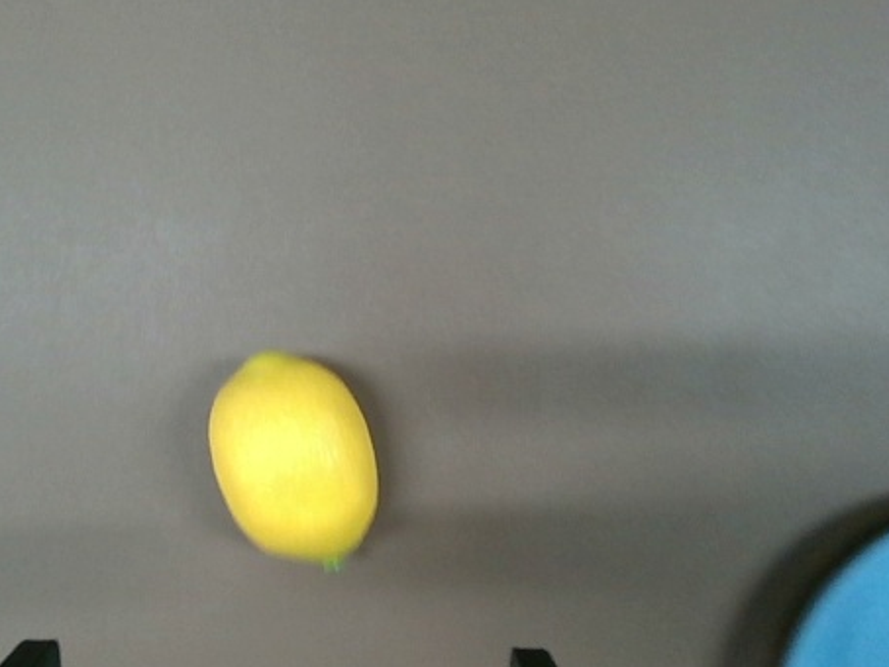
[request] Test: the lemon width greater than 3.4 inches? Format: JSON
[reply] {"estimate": false}
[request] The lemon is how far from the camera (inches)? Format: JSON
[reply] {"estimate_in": 11.1}
